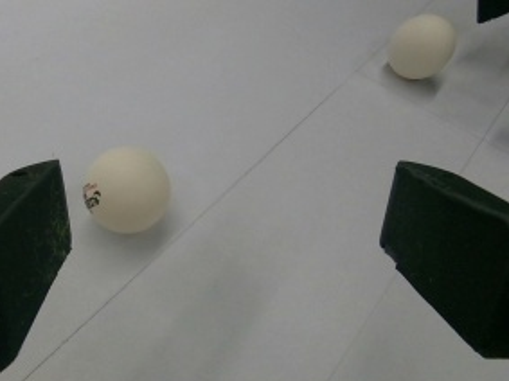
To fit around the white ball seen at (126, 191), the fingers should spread 0.038 m.
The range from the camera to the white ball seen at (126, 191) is 0.166 m.
